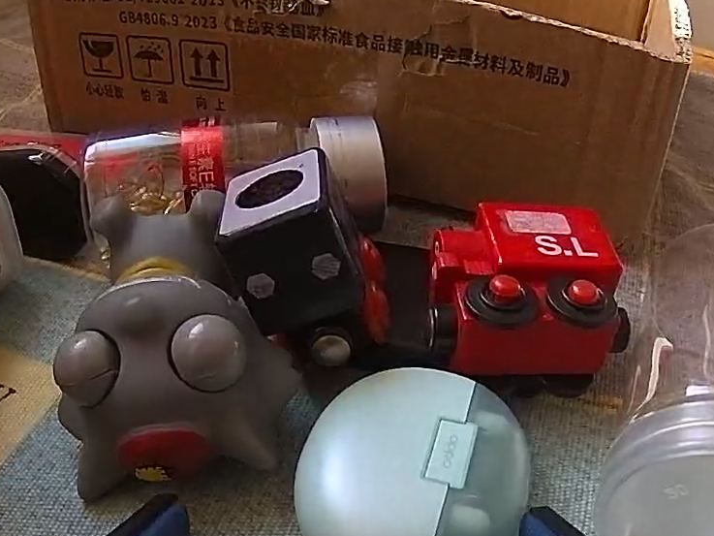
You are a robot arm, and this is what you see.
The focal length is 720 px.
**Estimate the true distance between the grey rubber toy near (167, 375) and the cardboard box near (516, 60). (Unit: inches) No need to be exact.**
6

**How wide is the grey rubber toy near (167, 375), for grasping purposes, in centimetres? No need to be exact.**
5

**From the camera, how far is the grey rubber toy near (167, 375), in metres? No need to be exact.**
0.15

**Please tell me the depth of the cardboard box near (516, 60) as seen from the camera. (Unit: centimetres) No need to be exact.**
21

